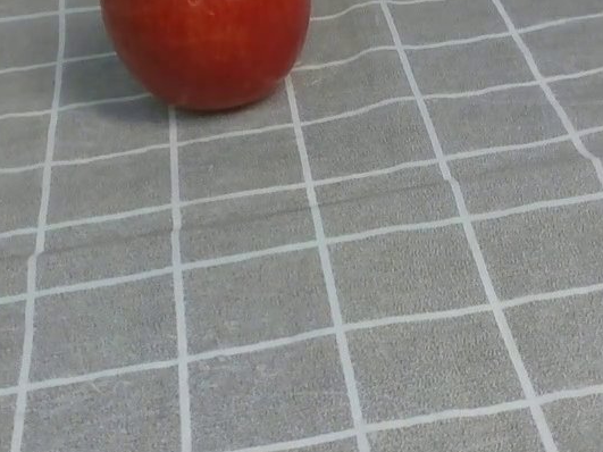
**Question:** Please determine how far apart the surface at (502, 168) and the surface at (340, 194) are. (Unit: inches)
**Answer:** My estimate is 2.4 in.

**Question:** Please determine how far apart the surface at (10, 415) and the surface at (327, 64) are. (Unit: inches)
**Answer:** My estimate is 8.3 in.

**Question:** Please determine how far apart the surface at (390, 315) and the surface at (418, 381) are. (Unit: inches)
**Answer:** My estimate is 1.1 in.

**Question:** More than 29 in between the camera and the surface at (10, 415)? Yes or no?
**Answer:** no

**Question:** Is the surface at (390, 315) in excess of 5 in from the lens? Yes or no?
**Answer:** yes

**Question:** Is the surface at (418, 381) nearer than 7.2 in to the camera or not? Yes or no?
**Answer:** no

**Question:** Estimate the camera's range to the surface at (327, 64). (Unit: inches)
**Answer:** Looks like 17.7 in.

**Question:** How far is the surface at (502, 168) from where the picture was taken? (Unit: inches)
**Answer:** About 15.0 in from the camera.

